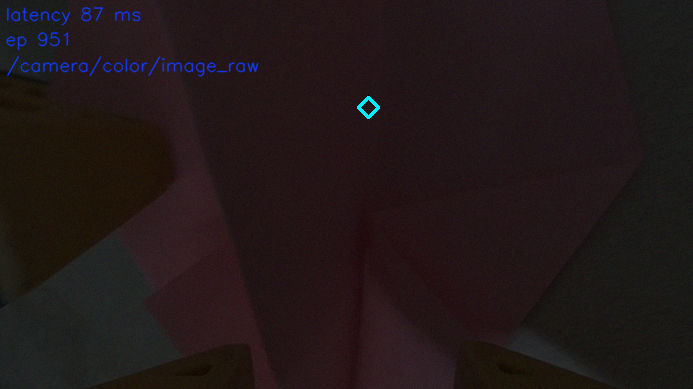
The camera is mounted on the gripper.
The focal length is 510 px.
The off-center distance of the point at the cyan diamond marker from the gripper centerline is 0.1 inches to the right.
